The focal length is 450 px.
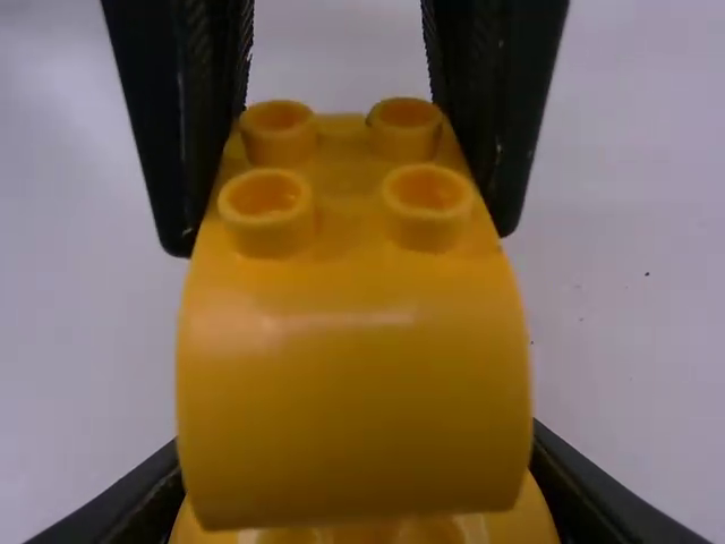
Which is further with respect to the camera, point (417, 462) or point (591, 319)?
point (591, 319)

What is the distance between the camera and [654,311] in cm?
12.8

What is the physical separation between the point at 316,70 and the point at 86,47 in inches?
5.09

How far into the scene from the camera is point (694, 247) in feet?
0.469

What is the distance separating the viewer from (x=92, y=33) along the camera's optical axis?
24.7 cm

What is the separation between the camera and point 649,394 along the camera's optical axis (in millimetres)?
112

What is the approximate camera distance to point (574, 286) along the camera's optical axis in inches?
5.26

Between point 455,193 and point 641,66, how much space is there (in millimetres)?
233

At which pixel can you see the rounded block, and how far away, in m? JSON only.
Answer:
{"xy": [351, 328], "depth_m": 0.044}

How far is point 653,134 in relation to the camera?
0.183 meters

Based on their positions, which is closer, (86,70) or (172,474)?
(172,474)

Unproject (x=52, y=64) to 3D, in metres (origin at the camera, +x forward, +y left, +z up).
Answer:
(0.225, 0.159, 0.109)

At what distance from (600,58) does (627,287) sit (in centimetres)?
15.3

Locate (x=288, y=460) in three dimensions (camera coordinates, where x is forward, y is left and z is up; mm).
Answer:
(46, 8, -19)

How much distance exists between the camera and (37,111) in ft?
0.645

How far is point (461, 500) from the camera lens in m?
0.050

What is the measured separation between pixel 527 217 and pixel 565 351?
0.053 meters
